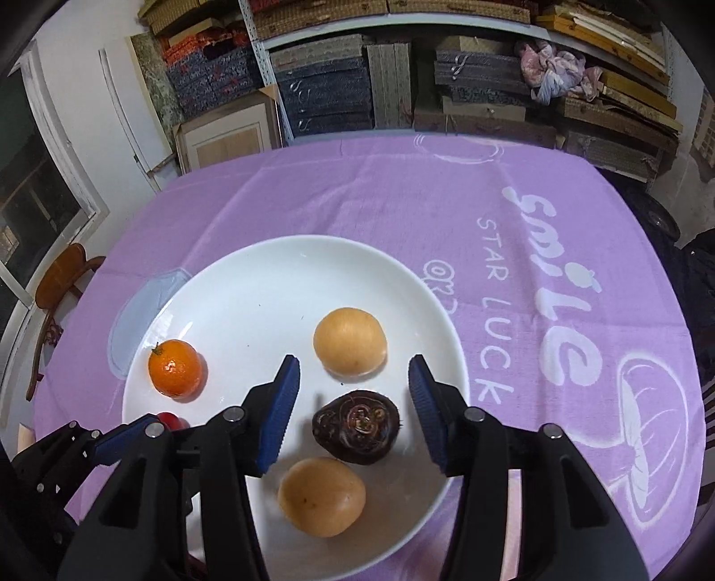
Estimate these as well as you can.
Please estimate how far the yellow round fruit at pixel x=350, y=341 lies from the white oval plate at pixel x=268, y=277.
Straight line: 11.1 cm.

Is the breadth of the yellow round fruit at pixel x=350, y=341 smaller than 8 cm? (yes/no)
Yes

I want the one farther from the camera, the white oval plate or the dark wrinkled fruit at pixel x=355, y=420.
Probably the white oval plate.

Straight-line distance, the orange mandarin at pixel x=174, y=368 to the dark wrinkled fruit at pixel x=355, y=420?
My estimate is 13.4 cm.

What's the z-distance of the yellow round fruit at pixel x=350, y=341 from the camera?
Somewhere near 15.7 cm.

